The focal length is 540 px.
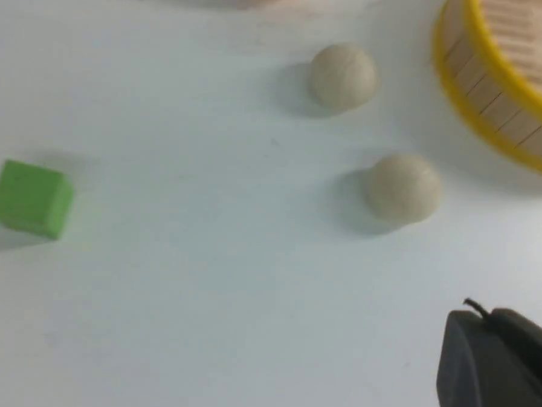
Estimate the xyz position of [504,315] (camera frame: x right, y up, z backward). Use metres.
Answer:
(0.047, -0.023, -0.111)

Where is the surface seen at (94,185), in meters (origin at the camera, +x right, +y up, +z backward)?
(-0.119, 0.012, -0.369)

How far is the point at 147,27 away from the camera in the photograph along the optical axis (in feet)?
1.38

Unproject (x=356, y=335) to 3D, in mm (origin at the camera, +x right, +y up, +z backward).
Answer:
(57, -87, -359)

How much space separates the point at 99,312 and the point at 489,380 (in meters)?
0.29

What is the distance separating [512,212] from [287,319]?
0.19m

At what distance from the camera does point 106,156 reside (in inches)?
14.88

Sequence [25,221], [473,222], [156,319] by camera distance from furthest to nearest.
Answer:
[473,222] → [156,319] → [25,221]

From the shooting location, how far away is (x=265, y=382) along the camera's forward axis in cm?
34.1

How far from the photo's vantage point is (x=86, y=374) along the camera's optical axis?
0.33 m

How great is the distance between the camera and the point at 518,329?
105 millimetres

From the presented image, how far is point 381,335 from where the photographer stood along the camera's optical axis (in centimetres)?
36.2

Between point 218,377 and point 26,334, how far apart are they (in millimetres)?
120

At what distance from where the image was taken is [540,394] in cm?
8.6

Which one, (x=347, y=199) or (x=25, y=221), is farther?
(x=347, y=199)

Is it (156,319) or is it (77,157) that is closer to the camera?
(156,319)

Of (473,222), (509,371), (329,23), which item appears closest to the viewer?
(509,371)

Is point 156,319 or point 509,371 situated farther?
point 156,319

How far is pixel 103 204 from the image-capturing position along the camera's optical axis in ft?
1.20

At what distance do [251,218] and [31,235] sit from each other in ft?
0.47

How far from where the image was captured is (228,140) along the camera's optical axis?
397 millimetres

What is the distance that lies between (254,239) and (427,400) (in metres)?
0.15

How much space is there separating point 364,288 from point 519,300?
0.11m
